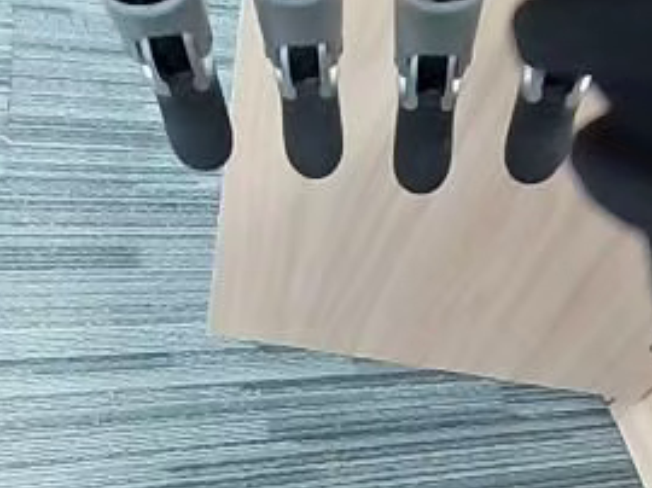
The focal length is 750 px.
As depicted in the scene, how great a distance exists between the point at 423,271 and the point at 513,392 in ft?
0.661

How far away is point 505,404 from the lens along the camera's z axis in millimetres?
625

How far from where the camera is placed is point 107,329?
22.99 inches

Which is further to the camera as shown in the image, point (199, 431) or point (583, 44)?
point (199, 431)

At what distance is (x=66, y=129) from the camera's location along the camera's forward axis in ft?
2.387

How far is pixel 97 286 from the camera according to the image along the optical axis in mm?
612

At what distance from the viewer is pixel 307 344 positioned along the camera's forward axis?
0.560 m

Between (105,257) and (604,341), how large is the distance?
405 millimetres

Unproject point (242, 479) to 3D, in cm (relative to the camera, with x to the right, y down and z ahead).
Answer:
(-6.0, 16.9, 52.4)

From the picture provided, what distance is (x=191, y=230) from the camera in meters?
0.676

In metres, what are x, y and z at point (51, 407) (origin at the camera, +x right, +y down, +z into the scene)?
(-0.195, 0.117, 0.529)

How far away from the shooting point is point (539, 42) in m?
0.070

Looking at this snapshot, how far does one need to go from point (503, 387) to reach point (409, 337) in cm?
13.6

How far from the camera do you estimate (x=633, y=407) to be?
2.045 ft

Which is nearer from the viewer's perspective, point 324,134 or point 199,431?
point 324,134

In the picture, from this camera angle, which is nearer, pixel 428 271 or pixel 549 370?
pixel 428 271

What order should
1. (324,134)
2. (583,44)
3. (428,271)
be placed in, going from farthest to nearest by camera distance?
(428,271), (324,134), (583,44)

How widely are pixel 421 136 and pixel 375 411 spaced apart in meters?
0.444

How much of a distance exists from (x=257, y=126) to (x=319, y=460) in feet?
0.858

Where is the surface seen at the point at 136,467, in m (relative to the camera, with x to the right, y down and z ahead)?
(-0.132, 0.156, 0.513)

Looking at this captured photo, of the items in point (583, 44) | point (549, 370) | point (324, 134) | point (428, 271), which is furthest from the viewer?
point (549, 370)

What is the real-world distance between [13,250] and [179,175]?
0.169m

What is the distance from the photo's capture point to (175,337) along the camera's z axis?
594 mm
